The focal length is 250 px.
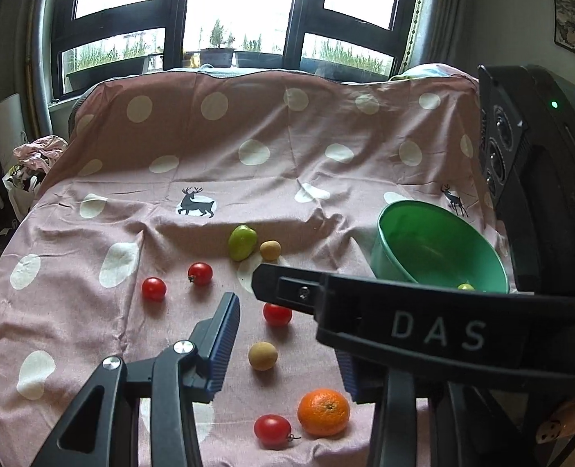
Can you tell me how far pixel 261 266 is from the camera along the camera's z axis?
118 millimetres

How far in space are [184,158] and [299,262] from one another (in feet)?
1.152

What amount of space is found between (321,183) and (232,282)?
0.272 metres

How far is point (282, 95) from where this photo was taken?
0.546 meters

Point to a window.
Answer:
(236, 14)

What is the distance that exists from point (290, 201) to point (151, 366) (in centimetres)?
36.5

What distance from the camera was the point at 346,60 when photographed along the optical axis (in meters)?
1.159

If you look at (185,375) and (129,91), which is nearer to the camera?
(185,375)

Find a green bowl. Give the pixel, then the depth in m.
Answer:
(416, 222), 0.353 m

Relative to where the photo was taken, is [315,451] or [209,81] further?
[209,81]

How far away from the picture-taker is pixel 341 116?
0.582 m

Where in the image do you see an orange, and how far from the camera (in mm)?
[323,412], 152 mm

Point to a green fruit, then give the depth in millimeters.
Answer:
[241, 242], 304 millimeters

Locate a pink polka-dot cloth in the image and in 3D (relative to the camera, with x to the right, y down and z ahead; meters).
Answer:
(325, 165), at (0.081, -0.143, 0.515)

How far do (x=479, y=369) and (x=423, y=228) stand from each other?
1.233 feet

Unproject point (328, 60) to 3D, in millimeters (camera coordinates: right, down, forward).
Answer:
(227, -958, 1137)

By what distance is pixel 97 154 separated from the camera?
1.491 ft

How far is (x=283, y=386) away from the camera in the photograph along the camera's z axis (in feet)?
0.652

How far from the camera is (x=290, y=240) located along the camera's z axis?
338 millimetres

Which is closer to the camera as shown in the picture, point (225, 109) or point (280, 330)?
point (280, 330)

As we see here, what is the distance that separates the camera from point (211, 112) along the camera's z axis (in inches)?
20.20

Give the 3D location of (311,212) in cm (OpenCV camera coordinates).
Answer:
(3.4, -3.0, 35.5)
